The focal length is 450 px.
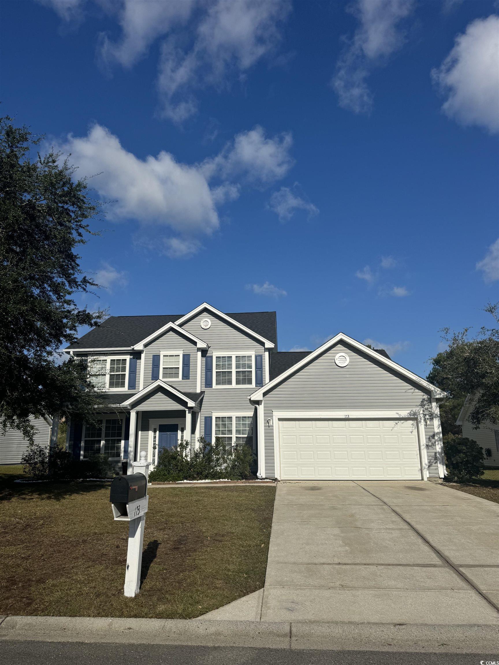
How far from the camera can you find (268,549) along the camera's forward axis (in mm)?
7680

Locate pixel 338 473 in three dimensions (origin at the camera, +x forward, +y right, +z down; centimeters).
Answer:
(1728, 343, 545)

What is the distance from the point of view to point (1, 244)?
37.6ft

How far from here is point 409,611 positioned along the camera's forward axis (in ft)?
16.6

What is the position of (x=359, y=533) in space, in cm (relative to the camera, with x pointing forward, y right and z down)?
(868, 214, 389)

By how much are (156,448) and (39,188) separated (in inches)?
474

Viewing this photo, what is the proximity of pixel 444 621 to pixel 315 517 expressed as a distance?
18.1 ft

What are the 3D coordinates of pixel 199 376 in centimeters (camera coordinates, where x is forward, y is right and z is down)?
(2173, -240, 214)

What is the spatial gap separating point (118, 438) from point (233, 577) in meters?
16.2

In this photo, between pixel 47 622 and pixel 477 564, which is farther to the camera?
pixel 477 564

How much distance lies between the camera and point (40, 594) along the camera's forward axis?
18.3ft

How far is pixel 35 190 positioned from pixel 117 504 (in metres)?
10.8

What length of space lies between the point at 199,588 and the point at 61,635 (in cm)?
171

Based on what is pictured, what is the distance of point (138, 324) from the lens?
25359mm

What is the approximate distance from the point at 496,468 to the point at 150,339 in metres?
21.7

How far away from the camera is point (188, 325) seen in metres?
22.9

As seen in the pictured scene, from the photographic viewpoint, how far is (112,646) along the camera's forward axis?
4.43m

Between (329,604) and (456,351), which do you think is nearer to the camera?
(329,604)

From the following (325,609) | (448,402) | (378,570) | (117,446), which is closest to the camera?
(325,609)

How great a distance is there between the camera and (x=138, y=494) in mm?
5551

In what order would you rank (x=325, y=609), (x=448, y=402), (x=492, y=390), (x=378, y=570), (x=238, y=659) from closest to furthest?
(x=238, y=659) < (x=325, y=609) < (x=378, y=570) < (x=492, y=390) < (x=448, y=402)

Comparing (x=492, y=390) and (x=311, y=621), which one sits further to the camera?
(x=492, y=390)

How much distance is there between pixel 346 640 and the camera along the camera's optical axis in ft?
14.7
